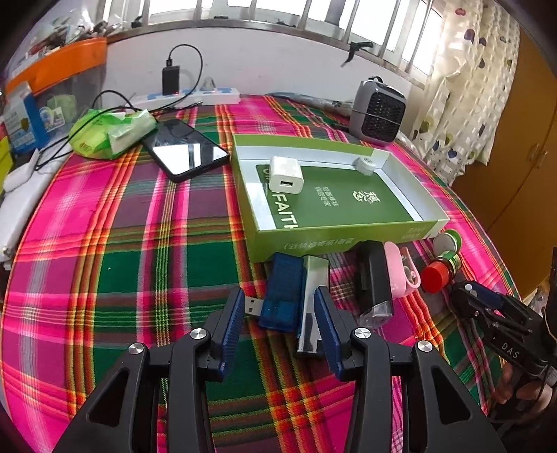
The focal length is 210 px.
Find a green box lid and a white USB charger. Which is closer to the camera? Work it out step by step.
Green box lid: pixel (334, 236), depth ≈ 15.3 cm
White USB charger: pixel (285, 175), depth ≈ 20.0 cm
Depths: 15.3 < 20.0
Answer: green box lid
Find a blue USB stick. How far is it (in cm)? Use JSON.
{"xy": [279, 297], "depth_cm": 12.8}
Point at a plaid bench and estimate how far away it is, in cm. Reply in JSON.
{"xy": [140, 244], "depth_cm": 14.6}
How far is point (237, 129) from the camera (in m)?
0.295
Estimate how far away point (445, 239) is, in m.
0.191
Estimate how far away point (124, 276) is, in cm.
12.7
